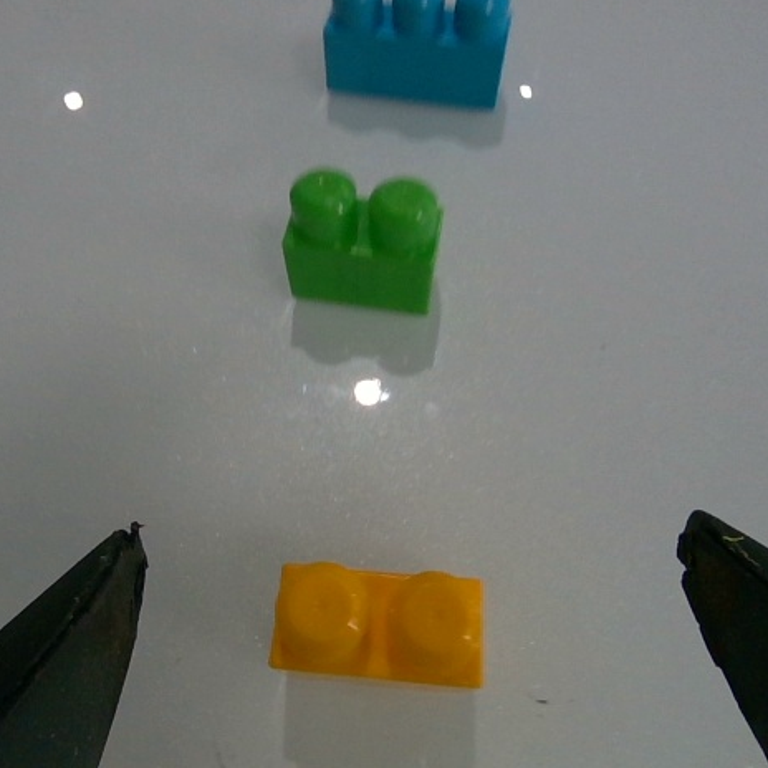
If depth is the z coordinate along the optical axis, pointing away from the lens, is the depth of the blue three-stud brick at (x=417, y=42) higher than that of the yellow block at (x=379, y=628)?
yes
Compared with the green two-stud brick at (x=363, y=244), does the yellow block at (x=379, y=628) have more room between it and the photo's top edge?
yes
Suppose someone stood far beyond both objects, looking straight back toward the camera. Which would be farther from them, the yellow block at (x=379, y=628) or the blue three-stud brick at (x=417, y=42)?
the yellow block
